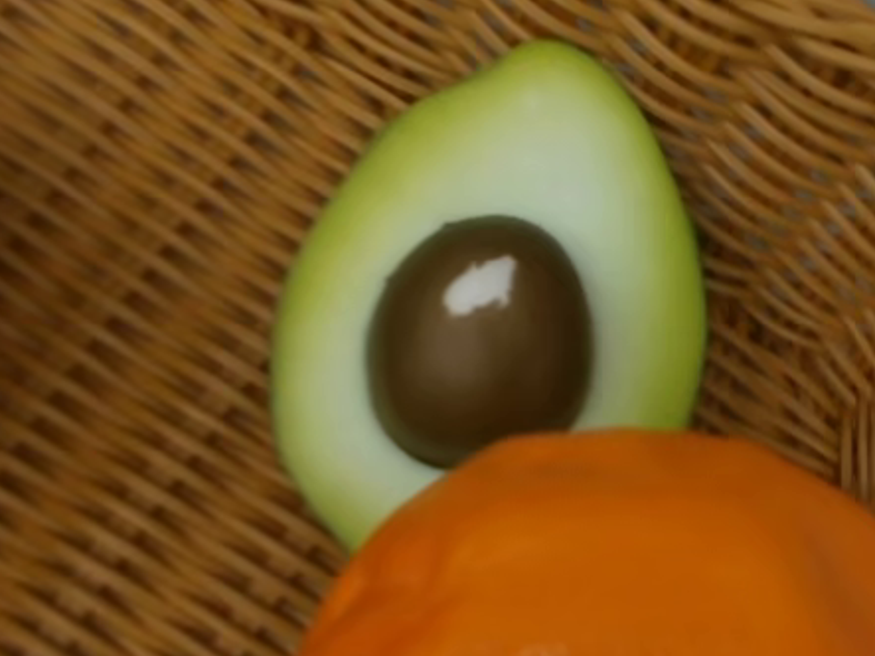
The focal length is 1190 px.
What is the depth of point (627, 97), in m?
0.19
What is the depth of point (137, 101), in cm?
21.6
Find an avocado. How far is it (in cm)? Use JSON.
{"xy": [494, 281], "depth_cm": 17.4}
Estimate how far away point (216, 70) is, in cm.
22.0
